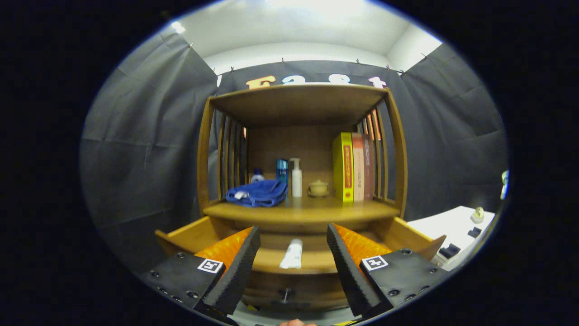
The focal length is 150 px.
When the white pump bottle seen at (296, 178) and the white tube seen at (292, 254) are compared by distance to the camera, the closer is the white tube.
Checking the small beige lidded pot seen at (318, 187) against the spot at pixel (351, 136), the one with less depth is the spot at pixel (351, 136).
Of the two, the countertop seen at (300, 209) and the small blue-capped bottle seen at (258, 175), the farther is the small blue-capped bottle.
Of the crumpled blue cloth seen at (256, 193) and the spot at pixel (231, 171), the one farther from the camera is the spot at pixel (231, 171).
The spot at pixel (329, 68) appears at a camera distance of 1186 millimeters.
The estimated depth of the spot at pixel (250, 140) from the camera is 742 millimeters.
